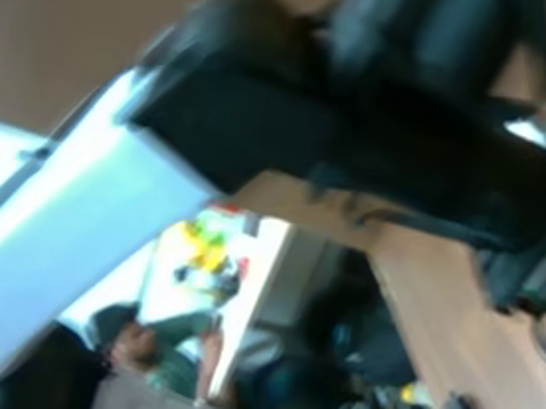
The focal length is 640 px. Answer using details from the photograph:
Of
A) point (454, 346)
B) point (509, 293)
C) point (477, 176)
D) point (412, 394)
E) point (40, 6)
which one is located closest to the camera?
point (477, 176)

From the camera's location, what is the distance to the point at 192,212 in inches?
11.08

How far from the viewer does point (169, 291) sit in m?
2.669

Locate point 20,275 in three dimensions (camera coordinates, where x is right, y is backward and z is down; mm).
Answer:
(-109, -307, 31)

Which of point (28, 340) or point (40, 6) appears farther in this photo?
point (40, 6)

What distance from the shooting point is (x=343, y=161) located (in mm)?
266

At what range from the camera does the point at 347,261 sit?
2.522 m

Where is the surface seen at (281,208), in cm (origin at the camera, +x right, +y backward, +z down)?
(1.7, -96.0, 0.6)

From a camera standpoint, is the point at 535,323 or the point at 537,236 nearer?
the point at 537,236

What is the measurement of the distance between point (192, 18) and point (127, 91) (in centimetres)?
4.0

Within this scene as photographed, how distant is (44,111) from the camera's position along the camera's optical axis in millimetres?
910

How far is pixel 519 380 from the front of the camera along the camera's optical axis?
56.0 centimetres

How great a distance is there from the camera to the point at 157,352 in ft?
8.543

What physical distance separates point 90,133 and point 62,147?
0.022 meters

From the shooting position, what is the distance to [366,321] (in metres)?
2.346

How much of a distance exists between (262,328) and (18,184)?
2347 mm

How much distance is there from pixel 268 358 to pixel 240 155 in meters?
2.383

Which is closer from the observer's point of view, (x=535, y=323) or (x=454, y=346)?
(x=535, y=323)

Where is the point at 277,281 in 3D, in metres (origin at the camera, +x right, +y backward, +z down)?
(0.029, -2.530, 0.299)

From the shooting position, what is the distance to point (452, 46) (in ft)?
0.806

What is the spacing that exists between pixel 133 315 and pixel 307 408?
78.5 cm

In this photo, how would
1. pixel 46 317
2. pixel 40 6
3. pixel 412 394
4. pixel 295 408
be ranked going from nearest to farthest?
pixel 46 317 < pixel 40 6 < pixel 412 394 < pixel 295 408

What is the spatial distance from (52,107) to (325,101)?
2.392 ft
